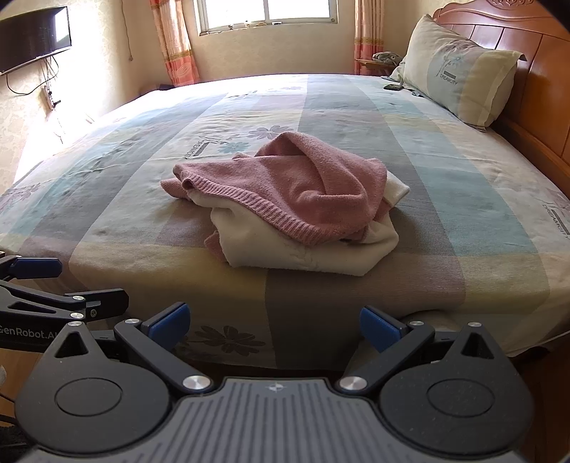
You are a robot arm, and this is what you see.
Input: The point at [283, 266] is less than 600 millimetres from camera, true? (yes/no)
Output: Yes
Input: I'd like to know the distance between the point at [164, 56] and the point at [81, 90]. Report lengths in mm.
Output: 987 millimetres
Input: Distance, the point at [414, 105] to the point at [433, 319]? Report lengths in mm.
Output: 852 millimetres
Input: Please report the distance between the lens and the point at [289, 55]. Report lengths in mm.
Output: 2052 millimetres
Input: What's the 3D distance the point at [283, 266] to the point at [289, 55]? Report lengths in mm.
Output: 2547 millimetres
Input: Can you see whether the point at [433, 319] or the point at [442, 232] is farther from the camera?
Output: The point at [442, 232]
